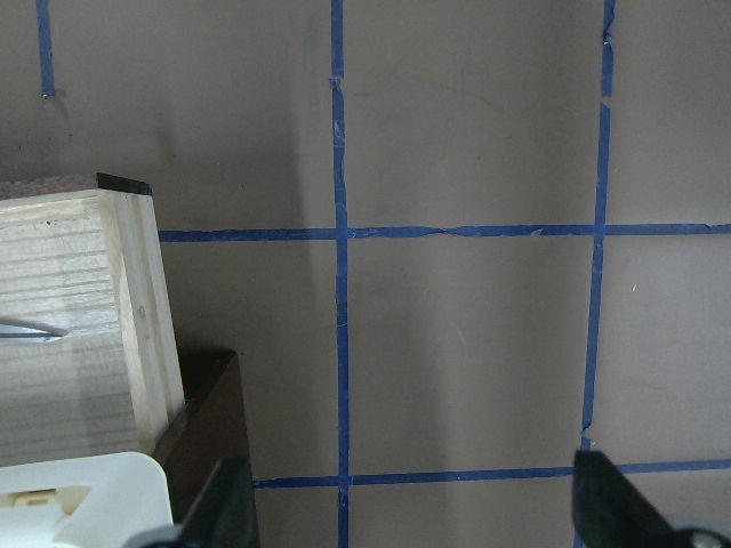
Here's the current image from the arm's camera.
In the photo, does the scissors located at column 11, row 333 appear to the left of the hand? yes
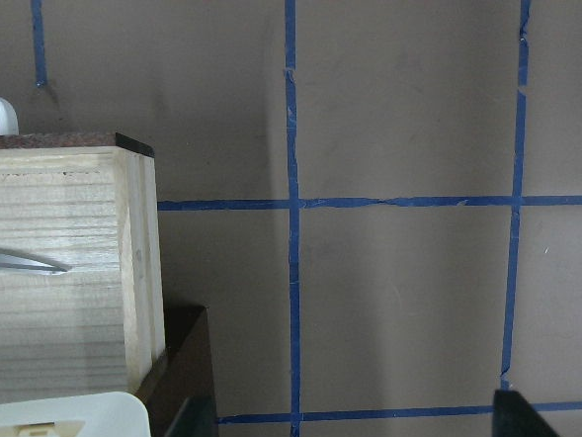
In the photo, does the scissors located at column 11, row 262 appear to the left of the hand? yes
